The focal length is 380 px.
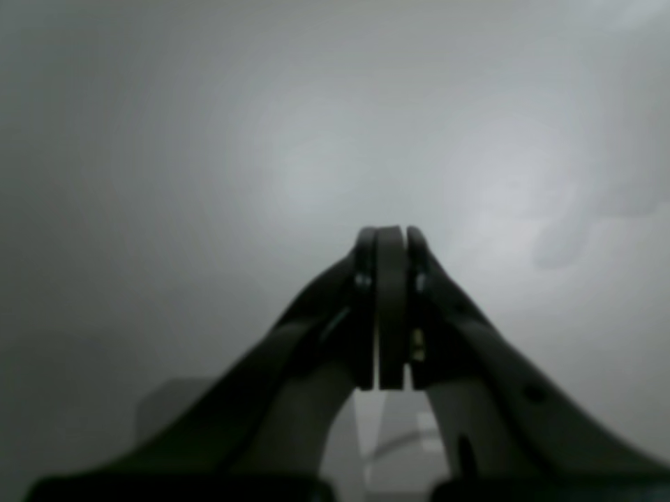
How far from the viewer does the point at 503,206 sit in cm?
15.7

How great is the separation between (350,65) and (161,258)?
0.408 ft

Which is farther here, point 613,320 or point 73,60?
point 73,60

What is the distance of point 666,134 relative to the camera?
0.147 m

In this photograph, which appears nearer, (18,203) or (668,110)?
(668,110)

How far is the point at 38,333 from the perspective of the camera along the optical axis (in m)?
0.194

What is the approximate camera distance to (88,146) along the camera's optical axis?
0.200m

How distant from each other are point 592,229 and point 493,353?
0.394ft

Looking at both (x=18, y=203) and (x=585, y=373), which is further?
(x=18, y=203)

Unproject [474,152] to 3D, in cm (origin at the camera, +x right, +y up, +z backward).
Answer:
(6.2, 4.4, -16.2)

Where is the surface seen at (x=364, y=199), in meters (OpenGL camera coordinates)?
(0.014, 0.023, -0.169)

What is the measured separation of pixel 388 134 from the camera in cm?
17.0

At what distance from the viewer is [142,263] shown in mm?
187

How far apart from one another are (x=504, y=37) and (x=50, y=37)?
22.5 centimetres

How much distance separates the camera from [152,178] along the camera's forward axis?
19.1cm

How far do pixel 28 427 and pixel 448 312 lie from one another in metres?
0.210

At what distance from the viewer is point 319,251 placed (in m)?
0.171

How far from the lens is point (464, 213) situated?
0.526 ft

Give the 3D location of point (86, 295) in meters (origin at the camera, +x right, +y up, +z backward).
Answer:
(-0.113, -0.021, -0.191)

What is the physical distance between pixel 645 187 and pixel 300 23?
17.4 cm

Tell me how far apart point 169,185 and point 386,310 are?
0.139 m
